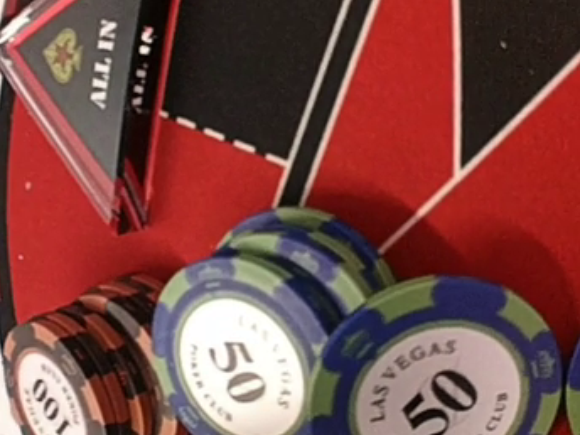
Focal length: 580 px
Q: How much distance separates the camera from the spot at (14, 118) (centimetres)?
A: 14.5 cm.
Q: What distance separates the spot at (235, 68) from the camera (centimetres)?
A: 10.5 cm.
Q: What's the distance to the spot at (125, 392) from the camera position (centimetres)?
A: 10.9 cm.
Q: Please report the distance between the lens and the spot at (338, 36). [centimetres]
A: 9.4 cm.
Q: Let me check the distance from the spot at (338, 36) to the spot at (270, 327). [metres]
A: 0.049 m.
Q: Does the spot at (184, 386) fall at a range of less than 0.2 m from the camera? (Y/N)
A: Y.
